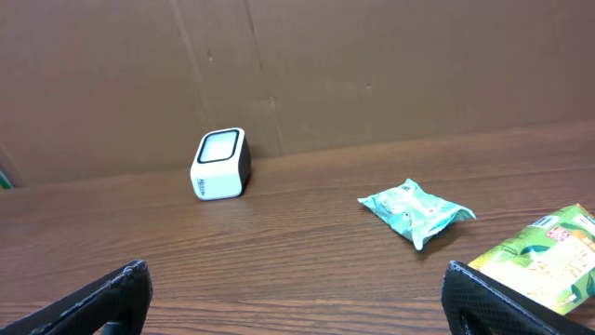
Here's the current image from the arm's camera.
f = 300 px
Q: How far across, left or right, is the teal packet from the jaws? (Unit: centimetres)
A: Approximately 14.1 cm to the right.
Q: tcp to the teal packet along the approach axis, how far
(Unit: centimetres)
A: 22.1 cm ahead.
